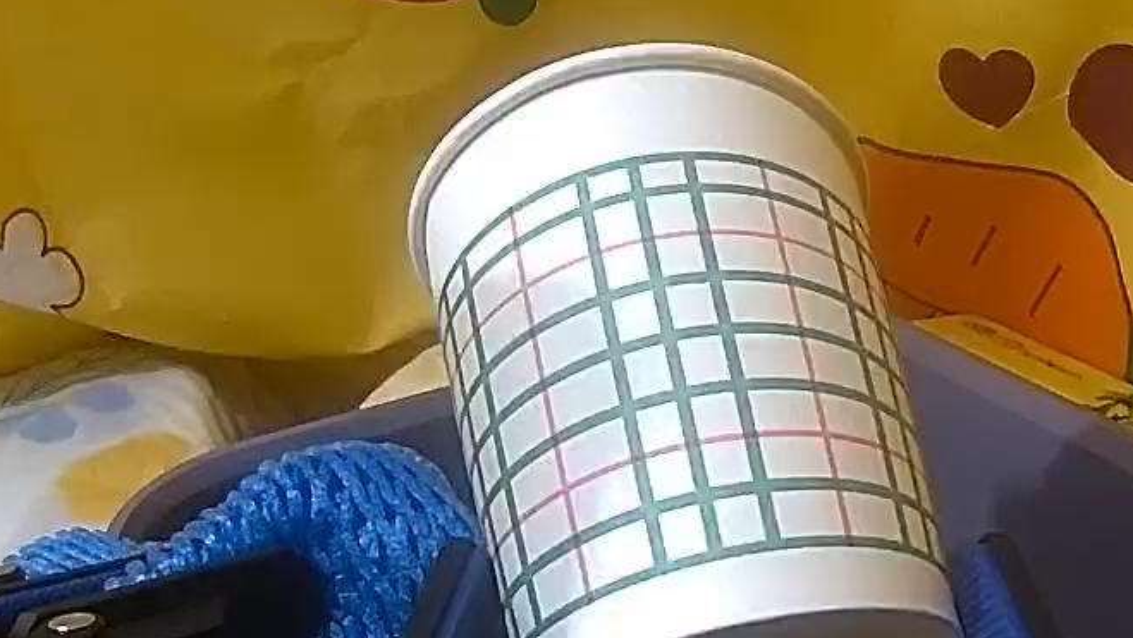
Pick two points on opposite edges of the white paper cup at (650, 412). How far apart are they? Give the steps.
Real span ≈ 5.2 cm
Edge pixels: (463, 454), (900, 357)
Span in the image = √((900 − 463)² + (454 − 357)²) = 448 px
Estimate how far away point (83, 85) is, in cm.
45.4
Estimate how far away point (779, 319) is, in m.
0.12
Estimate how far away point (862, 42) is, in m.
0.43
